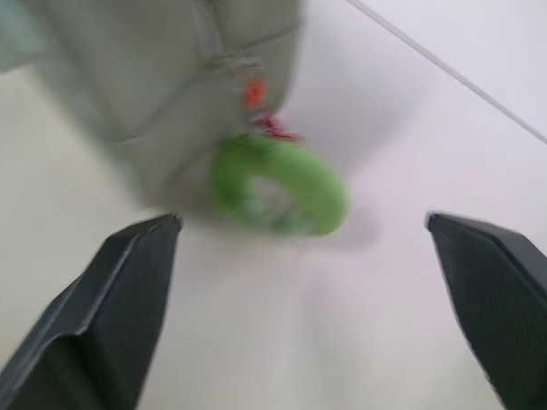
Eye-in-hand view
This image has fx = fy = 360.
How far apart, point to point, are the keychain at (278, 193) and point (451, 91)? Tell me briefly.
166 mm
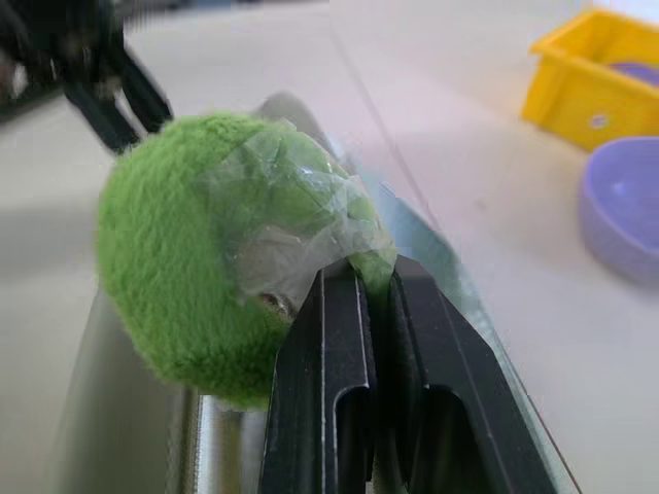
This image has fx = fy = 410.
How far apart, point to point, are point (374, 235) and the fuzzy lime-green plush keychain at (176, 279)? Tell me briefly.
41 mm
